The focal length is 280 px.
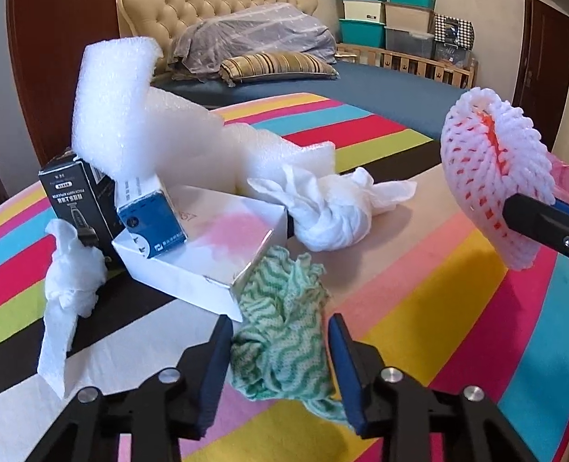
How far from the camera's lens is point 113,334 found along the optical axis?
13.7 cm

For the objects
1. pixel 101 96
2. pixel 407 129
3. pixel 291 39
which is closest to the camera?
pixel 101 96

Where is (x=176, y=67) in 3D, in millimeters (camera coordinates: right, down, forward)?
(-654, -1020, 1449)

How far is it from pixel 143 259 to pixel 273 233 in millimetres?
74

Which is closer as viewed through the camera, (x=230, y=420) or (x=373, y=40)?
(x=230, y=420)

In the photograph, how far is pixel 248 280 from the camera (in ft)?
0.437

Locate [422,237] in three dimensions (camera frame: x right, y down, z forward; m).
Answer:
(0.105, 0.003, 0.198)

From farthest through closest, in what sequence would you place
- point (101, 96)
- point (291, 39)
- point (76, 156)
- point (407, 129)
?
point (291, 39)
point (407, 129)
point (76, 156)
point (101, 96)

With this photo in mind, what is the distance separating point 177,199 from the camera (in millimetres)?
172

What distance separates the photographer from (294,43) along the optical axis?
1.626 meters

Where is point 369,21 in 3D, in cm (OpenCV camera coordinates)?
(98.3, -247.3, 254.1)

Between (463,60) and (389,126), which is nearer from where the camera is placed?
(389,126)

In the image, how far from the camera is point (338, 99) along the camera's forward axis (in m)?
0.970

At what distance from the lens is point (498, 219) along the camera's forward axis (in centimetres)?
11.9

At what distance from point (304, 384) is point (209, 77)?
1612 mm

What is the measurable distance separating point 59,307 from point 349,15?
3.795 metres

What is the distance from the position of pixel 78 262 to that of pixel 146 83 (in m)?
0.113

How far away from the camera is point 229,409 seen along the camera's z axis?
0.109 m

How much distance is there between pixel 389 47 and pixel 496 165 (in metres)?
3.438

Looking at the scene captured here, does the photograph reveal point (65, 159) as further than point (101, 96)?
Yes

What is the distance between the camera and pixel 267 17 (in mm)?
1503

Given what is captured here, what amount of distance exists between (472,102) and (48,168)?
251 mm

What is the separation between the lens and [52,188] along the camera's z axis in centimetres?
13.2
